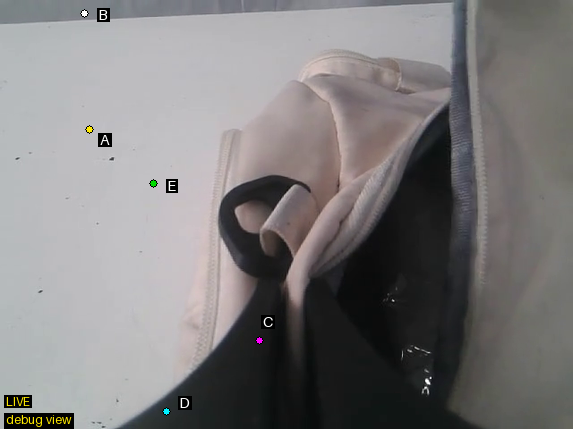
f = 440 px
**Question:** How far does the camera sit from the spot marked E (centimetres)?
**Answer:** Approximately 39.8 cm.

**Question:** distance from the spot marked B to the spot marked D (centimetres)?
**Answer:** I get 64.7 cm.

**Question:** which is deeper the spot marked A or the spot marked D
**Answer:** the spot marked A

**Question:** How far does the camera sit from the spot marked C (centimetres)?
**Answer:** Close to 8.5 cm.

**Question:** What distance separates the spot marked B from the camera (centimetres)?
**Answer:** About 59.3 cm.

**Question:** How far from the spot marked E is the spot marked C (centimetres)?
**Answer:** Looks like 33.5 cm.

